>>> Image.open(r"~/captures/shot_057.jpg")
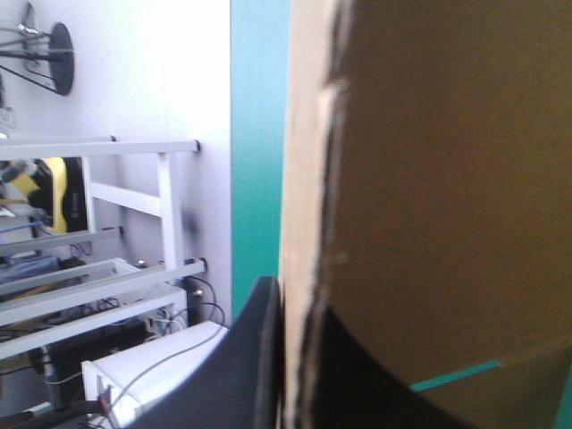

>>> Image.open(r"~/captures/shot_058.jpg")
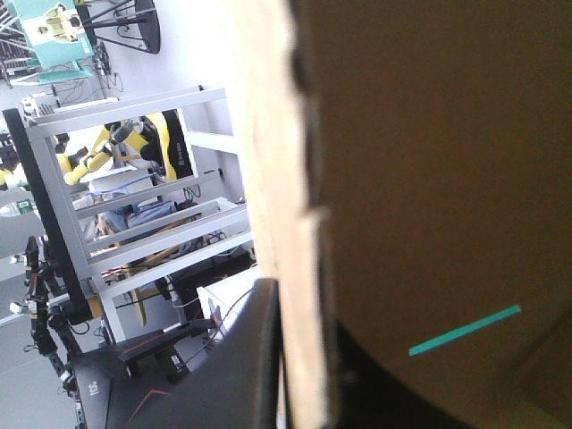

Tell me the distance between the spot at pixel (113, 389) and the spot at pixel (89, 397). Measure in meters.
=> Close to 0.08 m.
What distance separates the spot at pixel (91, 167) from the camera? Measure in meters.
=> Around 3.12 m.
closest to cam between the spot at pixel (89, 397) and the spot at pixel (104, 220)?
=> The spot at pixel (89, 397) is nearer.
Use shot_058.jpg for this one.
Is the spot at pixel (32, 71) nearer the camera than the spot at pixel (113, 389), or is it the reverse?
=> The spot at pixel (113, 389), it seems.
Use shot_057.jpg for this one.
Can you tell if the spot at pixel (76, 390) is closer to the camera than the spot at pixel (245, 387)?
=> No.
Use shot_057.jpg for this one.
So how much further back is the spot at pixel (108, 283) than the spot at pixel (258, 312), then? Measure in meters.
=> It's 1.75 m deeper.
